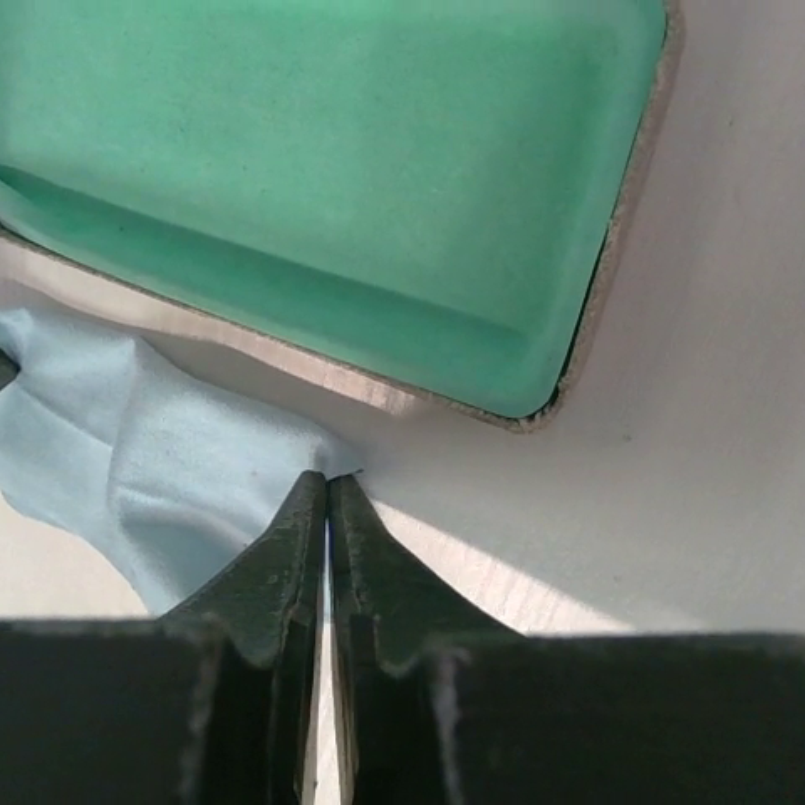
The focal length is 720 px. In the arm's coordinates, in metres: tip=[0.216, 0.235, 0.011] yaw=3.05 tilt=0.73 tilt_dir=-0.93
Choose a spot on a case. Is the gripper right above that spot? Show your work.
Case: pixel (287, 150)
Going straight down, the gripper lands at: (345, 470)
Error right in the picture ≈ -0.013 m
Error up in the picture ≈ 0.065 m
Picture right, in the arm's axes = (cos(yaw), sin(yaw)) = (cos(3.05), sin(3.05)) = (-0.996, 0.091)
Picture up, in the arm's axes = (-sin(yaw), cos(yaw)) = (-0.091, -0.996)
Move = error right × picture right + error up × picture up = -0.013 × (-0.996, 0.091) + 0.065 × (-0.091, -0.996) = (0.007, -0.066) m
Goal = tip + move = (0.216, 0.235) + (0.007, -0.066) = (0.223, 0.169) m
Distance to move = √(0.007² + (-0.066)²) = 0.066 m
Lined up (within 0.02 m)? 0.066 ≥ 0.02, so no
